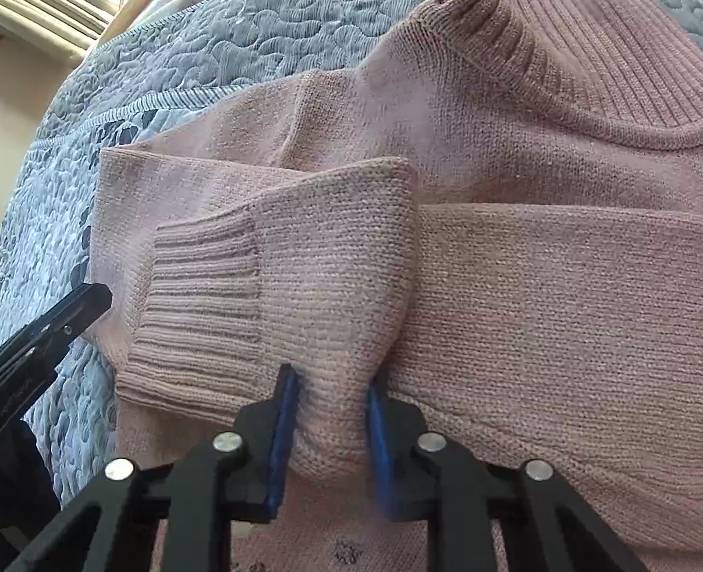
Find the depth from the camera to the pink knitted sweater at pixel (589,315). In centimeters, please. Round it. 10 cm.
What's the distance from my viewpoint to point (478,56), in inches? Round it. 4 in.
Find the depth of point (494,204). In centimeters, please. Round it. 13 cm.
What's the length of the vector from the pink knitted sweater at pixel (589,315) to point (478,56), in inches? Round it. 4 in.
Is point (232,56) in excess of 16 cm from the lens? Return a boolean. True
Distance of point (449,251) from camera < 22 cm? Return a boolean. True
